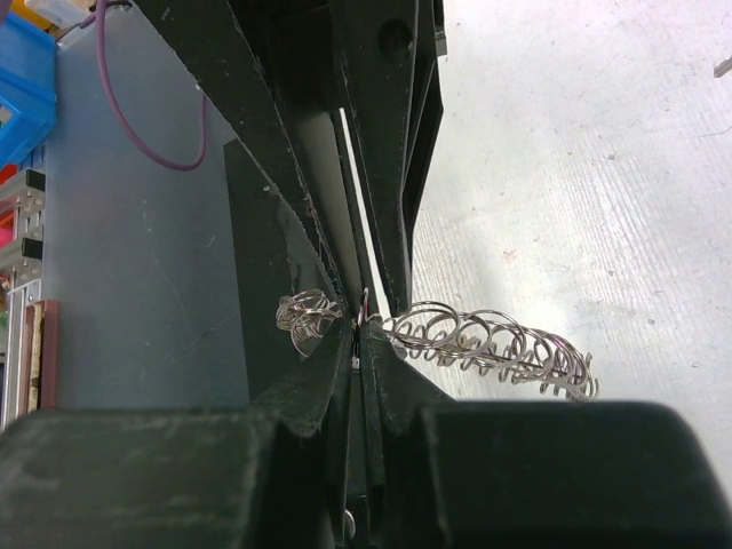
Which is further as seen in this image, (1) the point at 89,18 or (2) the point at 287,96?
(1) the point at 89,18

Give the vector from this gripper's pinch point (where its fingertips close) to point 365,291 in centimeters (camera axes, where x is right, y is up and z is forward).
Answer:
(0.3, 1.3, 0.4)

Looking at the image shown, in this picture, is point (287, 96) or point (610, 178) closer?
point (287, 96)

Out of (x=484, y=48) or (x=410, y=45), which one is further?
(x=484, y=48)

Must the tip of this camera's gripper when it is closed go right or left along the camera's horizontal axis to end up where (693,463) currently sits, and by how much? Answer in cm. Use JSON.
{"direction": "right", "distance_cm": 2.6}

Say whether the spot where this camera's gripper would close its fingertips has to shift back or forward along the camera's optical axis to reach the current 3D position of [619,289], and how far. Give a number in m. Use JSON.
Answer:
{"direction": "forward", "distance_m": 0.185}

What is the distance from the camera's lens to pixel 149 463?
3.1 centimetres

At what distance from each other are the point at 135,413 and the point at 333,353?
7.9 centimetres

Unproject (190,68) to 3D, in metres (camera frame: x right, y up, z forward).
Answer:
(-0.040, 0.047, 0.103)

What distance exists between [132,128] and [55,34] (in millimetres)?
340

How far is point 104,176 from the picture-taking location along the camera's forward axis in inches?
25.75

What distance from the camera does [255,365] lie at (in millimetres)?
467

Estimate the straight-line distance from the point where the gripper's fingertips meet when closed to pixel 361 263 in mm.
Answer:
22

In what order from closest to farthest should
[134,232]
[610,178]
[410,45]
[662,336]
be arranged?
1. [410,45]
2. [662,336]
3. [610,178]
4. [134,232]

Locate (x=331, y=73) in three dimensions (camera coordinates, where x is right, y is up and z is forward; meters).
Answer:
(-0.010, 0.064, 0.143)

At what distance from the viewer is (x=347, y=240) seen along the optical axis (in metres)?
0.141

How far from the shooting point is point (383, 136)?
0.112 meters

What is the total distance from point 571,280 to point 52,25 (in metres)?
0.948

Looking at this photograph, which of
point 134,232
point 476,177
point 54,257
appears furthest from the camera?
point 54,257

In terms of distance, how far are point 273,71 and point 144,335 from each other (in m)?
0.521

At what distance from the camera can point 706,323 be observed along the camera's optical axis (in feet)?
1.007

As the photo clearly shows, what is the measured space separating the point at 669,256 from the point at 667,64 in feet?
0.512

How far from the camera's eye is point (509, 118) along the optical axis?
40.0 cm

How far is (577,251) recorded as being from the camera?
13.90 inches

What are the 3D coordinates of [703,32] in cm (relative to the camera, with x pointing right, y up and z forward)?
(26.3, 18.6, 34.5)

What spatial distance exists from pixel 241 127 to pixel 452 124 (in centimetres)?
34.8

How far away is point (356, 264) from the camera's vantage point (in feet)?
0.475
